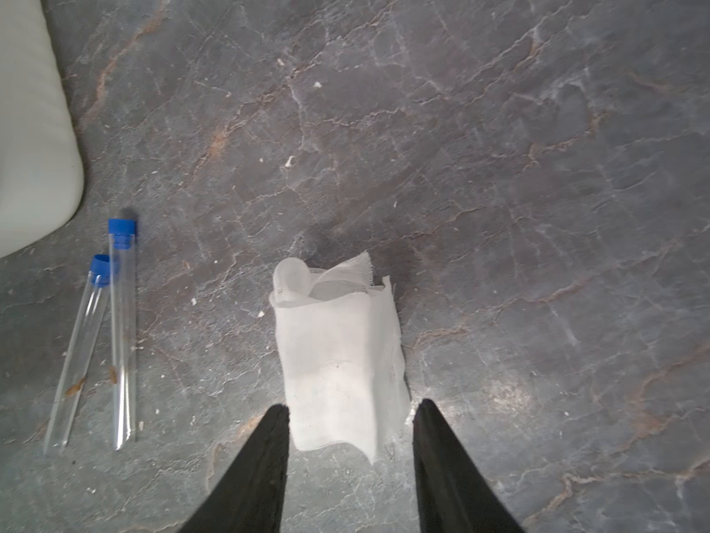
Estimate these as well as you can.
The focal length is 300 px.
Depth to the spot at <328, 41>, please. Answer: roughly 18.2 cm
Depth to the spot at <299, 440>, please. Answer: roughly 16.1 cm
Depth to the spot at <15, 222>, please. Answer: roughly 19.0 cm
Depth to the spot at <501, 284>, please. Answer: roughly 16.7 cm
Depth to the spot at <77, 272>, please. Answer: roughly 23.3 cm
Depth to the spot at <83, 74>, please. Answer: roughly 22.4 cm
